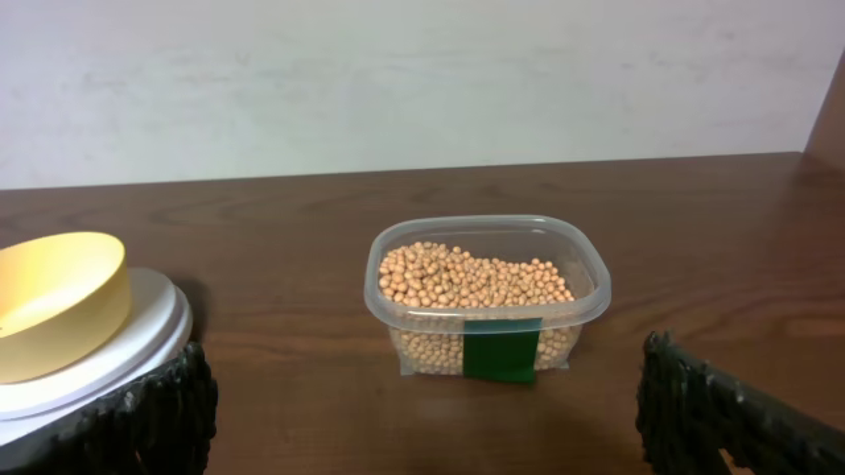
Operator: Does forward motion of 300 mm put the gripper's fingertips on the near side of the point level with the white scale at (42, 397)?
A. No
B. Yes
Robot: A
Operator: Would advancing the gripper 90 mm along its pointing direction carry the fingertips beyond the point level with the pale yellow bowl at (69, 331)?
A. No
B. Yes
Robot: A
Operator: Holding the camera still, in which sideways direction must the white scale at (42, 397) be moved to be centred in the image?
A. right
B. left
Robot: A
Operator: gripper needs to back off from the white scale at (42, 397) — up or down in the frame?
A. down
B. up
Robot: B
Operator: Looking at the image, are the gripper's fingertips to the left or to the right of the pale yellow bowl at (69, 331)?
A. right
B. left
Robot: A
